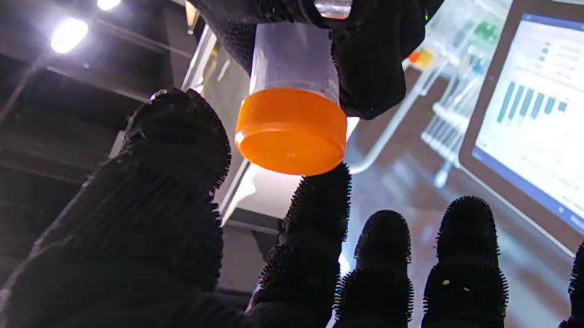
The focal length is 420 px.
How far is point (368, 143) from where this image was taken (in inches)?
42.86

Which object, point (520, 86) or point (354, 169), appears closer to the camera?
point (520, 86)

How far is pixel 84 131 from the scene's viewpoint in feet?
14.469

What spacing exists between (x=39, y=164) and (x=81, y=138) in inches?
23.52

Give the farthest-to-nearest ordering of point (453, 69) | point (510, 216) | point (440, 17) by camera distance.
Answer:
1. point (440, 17)
2. point (453, 69)
3. point (510, 216)

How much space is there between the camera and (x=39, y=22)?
440.8 cm

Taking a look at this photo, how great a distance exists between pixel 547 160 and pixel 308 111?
0.686 m

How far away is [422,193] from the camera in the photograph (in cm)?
87.5

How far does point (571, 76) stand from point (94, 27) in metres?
4.602

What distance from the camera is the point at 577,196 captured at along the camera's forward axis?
1.980 feet

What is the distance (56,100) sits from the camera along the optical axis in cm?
445.4

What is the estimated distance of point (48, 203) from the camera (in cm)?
339.8

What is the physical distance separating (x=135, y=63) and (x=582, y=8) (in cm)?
435.2

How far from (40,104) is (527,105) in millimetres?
4690

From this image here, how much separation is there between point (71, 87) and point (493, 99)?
14.691ft

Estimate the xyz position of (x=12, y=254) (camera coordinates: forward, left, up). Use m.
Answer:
(2.860, 1.726, -0.571)

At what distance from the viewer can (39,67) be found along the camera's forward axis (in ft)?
14.524

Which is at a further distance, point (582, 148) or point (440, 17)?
point (440, 17)

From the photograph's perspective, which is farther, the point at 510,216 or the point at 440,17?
the point at 440,17

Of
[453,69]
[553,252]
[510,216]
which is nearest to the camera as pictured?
[553,252]

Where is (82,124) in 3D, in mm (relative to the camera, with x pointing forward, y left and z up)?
(4482, 2029, 377)

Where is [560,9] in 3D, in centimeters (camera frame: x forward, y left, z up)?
(74.0, -50.0, 28.9)

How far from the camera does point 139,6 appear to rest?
14.659 ft
